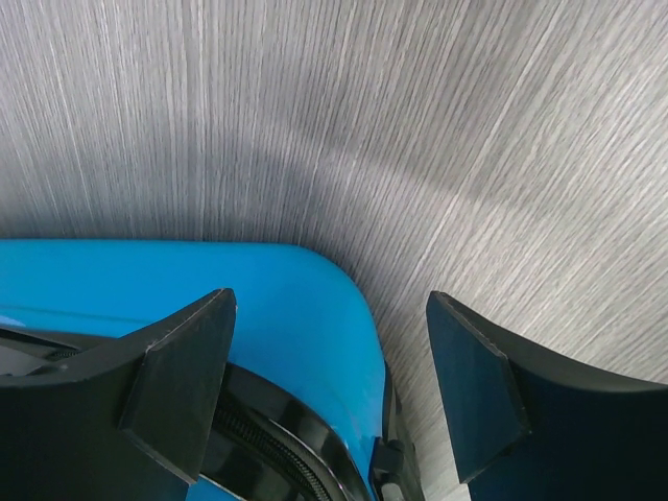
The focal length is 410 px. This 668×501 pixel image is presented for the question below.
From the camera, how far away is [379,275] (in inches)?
9.27

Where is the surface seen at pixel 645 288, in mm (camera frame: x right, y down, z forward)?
(143, 18, 187)

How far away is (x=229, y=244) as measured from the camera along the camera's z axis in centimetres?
24.0

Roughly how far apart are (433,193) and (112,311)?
0.527ft

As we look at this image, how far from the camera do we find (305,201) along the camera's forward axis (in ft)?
0.726

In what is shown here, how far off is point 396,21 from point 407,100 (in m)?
0.031

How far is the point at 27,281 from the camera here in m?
0.225

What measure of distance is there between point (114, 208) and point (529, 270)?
262 mm

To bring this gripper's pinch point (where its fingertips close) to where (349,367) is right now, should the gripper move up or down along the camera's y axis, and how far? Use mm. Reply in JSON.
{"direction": "down", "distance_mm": 35}

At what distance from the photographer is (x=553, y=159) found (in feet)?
0.547

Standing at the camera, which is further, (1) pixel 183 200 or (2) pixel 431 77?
(1) pixel 183 200

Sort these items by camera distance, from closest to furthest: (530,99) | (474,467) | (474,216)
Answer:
(474,467) < (530,99) < (474,216)

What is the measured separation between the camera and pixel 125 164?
0.248 meters

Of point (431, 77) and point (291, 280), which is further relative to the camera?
point (291, 280)

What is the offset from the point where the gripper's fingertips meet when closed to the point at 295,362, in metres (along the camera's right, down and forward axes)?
(-0.013, 0.027, 0.016)

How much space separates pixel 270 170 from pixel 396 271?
0.289 ft

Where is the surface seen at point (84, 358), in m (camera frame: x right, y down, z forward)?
(-0.052, 0.022, 0.083)

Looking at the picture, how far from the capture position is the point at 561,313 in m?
0.211

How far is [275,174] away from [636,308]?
7.51 inches

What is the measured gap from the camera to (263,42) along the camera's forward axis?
17.7 centimetres

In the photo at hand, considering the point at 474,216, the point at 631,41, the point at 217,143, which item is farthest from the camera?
the point at 217,143

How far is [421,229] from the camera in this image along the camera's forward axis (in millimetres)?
208

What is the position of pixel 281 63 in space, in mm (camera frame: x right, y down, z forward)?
(-24, -83, 180)

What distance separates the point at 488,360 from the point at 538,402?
0.021 meters

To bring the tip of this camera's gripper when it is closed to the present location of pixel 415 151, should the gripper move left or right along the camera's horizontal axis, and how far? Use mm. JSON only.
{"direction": "right", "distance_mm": 39}

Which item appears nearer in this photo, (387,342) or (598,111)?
(598,111)

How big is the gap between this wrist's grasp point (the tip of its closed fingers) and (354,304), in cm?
6.5
